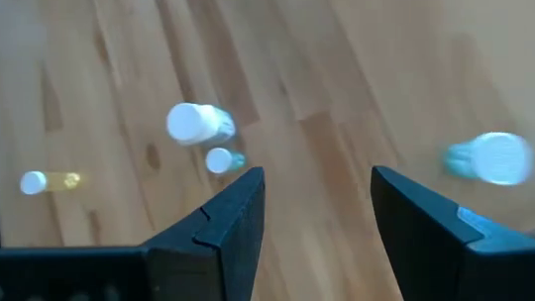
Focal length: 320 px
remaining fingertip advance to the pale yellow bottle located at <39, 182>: 23.0 centimeters.
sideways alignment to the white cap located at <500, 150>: 9.6 centimeters to the right.
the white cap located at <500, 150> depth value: 16.2 centimeters.
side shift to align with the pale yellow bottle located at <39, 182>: 30.8 centimeters to the left.
